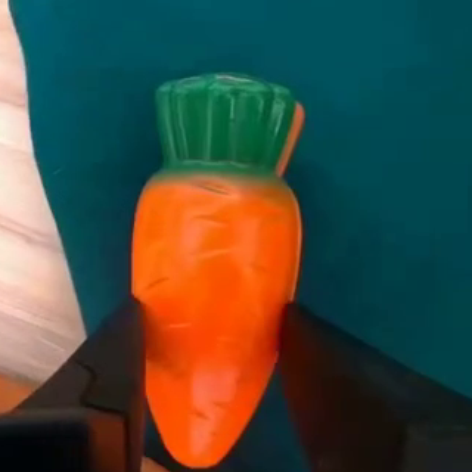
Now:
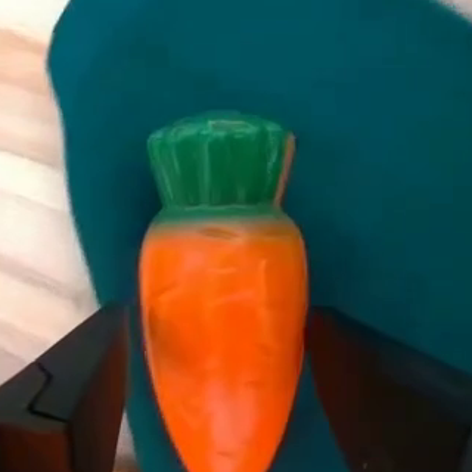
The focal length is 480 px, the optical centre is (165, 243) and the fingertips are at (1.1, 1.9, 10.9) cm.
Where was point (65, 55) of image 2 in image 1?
out of view
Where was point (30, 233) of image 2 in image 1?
out of view
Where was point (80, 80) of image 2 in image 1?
[45, 19]
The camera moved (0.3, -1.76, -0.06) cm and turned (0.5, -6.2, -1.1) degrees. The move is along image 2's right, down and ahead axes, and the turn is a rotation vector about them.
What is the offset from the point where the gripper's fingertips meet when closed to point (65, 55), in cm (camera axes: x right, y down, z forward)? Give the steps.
Match in image 1: out of view, so can't triangulate
Depth: about 12.7 cm
Right of the camera = (x - centre x) * depth / focal length = (65 - 165) * 12.7 / 480 = -2.6 cm
Down from the camera = (y - centre y) * depth / focal length = (55 - 243) * 12.7 / 480 = -5.0 cm
From the fingertips = (right, down, depth) - fingertips = (-2.6, -5.0, 12.7) - (1.1, 1.9, 10.9) = (-3.7, -6.9, 1.8) cm
Between the fingers? no
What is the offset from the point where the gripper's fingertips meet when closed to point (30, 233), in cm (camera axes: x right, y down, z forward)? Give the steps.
Match in image 1: out of view, so can't triangulate
Depth: about 14.6 cm
Right of the camera = (x - centre x) * depth / focal length = (30 - 165) * 14.6 / 480 = -4.1 cm
Down from the camera = (y - centre y) * depth / focal length = (233 - 243) * 14.6 / 480 = -0.3 cm
From the fingertips = (right, down, depth) - fingertips = (-4.1, -0.3, 14.6) - (1.1, 1.9, 10.9) = (-5.2, -2.2, 3.7) cm
Between the fingers? no
